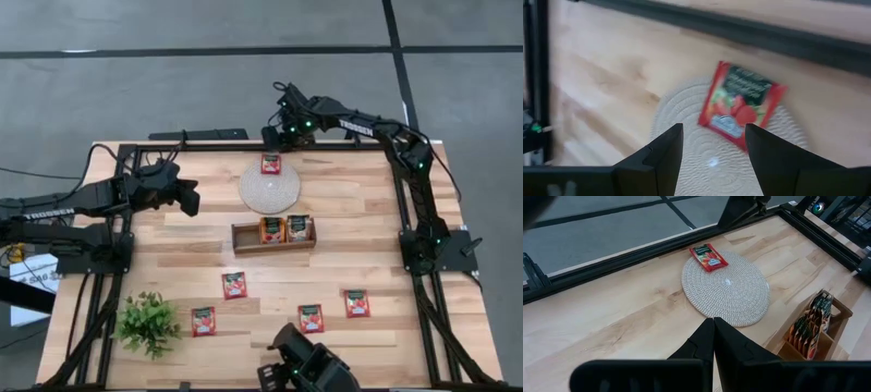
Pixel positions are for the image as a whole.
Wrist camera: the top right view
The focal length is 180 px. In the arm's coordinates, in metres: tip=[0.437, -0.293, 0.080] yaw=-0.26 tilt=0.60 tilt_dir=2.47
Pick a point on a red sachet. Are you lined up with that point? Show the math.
Red sachet: pixel (741, 104)
Where the gripper would land if it went straight down: (748, 111)
Error right in the picture ≈ -0.007 m
Error up in the picture ≈ 0.005 m
Picture right, in the arm's axes = (cos(yaw), sin(yaw)) = (cos(-0.26), sin(-0.26)) = (0.966, -0.257)
Picture up, in the arm's axes = (-sin(yaw), cos(yaw)) = (0.257, 0.966)
Move = error right × picture right + error up × picture up = -0.007 × (0.966, -0.257) + 0.005 × (0.257, 0.966) = (-0.005, 0.007) m
Target = tip + move = (0.437, -0.293) + (-0.005, 0.007) = (0.432, -0.286) m
Length of the move = √((-0.005)² + 0.007²) = 0.009 m
Lined up (within 0.02 m)? 0.009 < 0.02, so yes
